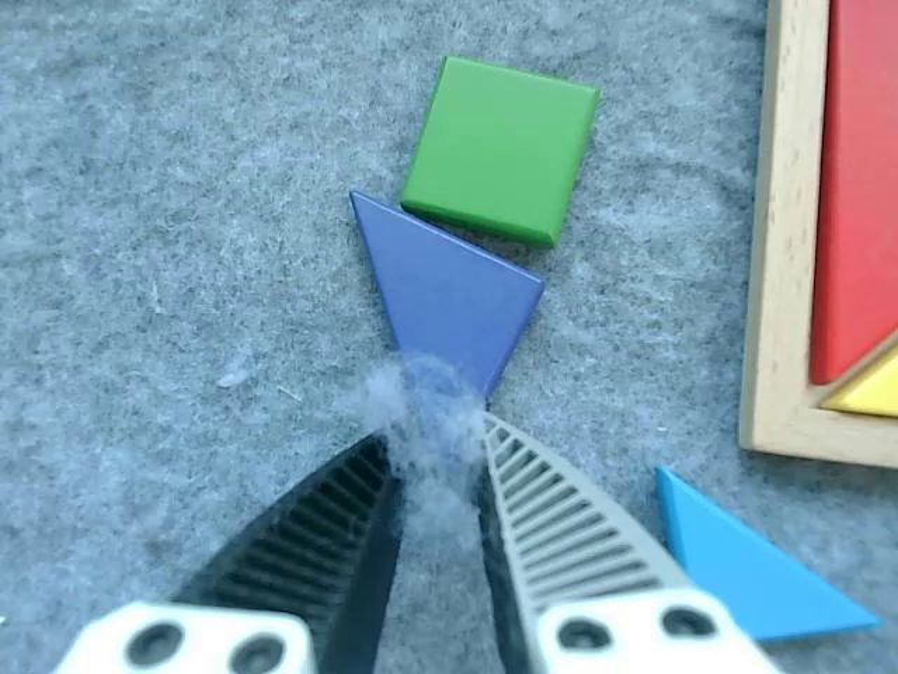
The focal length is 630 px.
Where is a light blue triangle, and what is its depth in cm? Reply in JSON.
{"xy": [751, 567], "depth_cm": 11.7}
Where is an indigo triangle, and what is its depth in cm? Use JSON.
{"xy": [449, 295], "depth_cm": 13.0}
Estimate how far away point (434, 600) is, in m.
0.131
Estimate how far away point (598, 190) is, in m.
0.139
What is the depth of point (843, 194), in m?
0.126
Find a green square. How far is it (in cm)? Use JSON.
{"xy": [504, 146], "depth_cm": 13.3}
